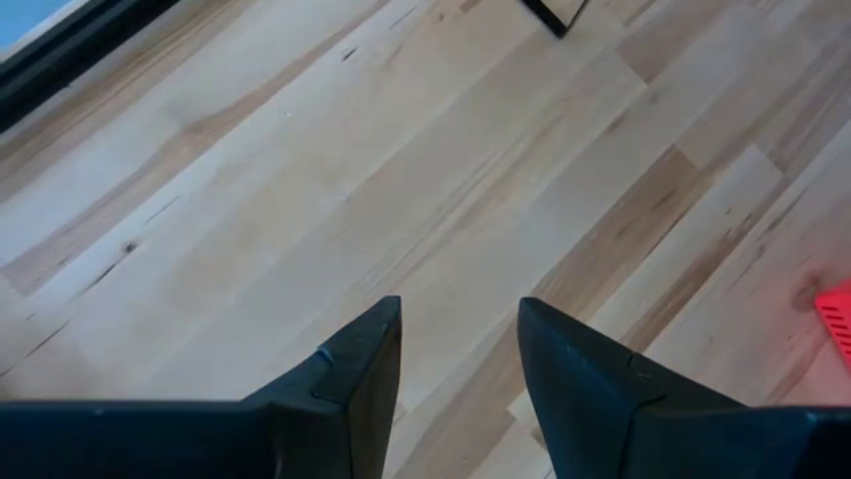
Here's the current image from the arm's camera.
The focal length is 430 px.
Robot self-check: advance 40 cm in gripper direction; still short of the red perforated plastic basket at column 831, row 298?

no

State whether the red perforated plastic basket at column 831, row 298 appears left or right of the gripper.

I'm going with right.

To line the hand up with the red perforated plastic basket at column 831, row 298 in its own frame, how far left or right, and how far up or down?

You'd move 27.7 cm right and 8.5 cm down.

